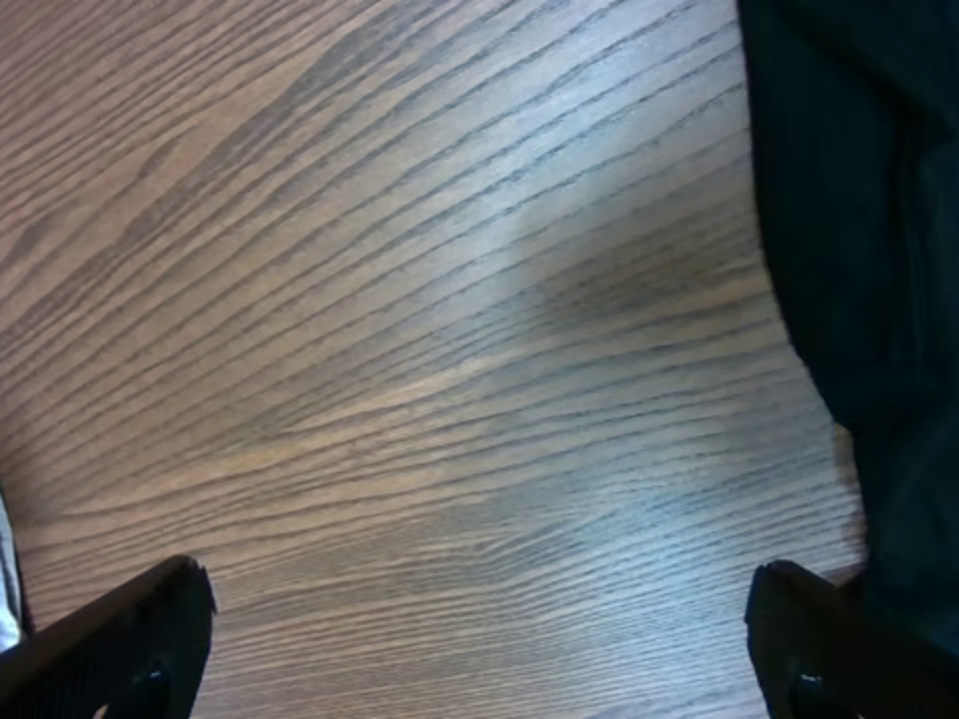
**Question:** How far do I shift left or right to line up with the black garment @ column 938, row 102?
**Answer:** 11 centimeters to the right

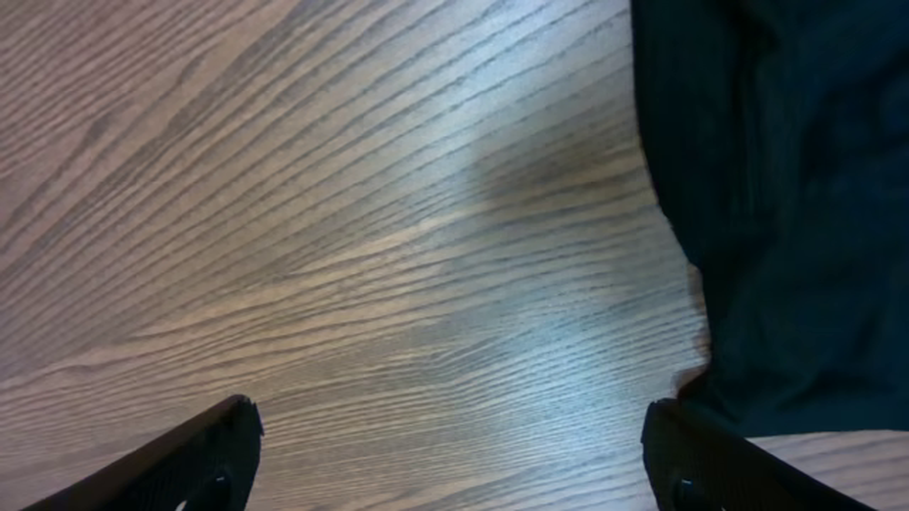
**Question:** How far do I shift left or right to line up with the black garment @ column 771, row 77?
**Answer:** 11 centimeters to the right

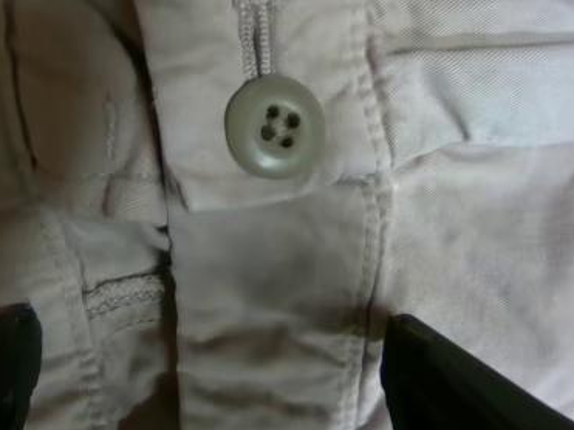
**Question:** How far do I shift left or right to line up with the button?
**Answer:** 1 centimeter to the right

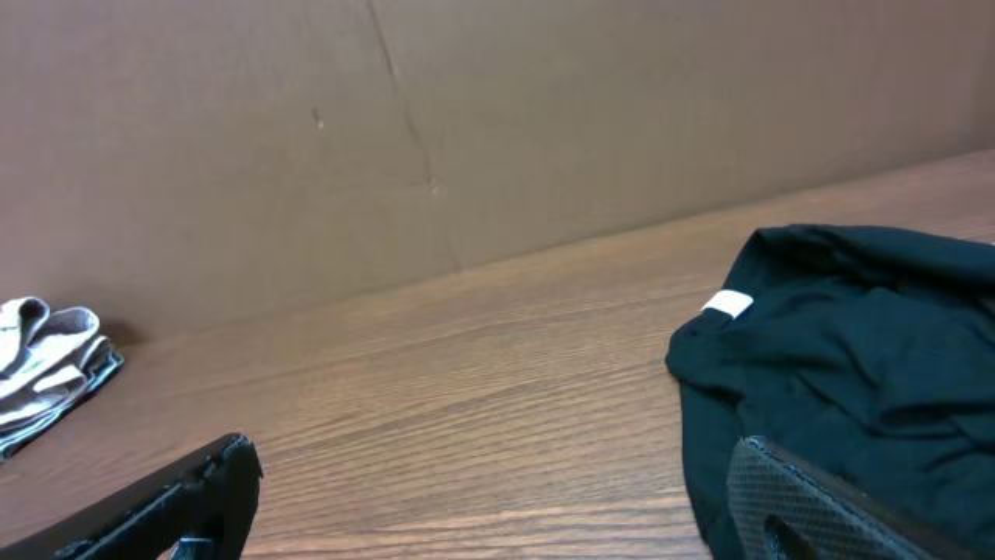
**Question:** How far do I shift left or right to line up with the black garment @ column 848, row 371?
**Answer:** 20 centimeters to the right

